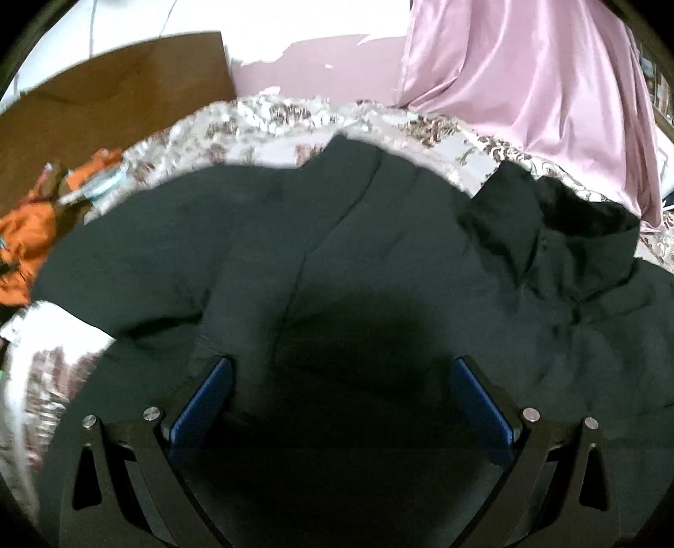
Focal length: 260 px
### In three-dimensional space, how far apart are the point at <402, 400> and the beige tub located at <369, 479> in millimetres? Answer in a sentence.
I don't see any beige tub in this image.

### Is there a bed in this image?
yes

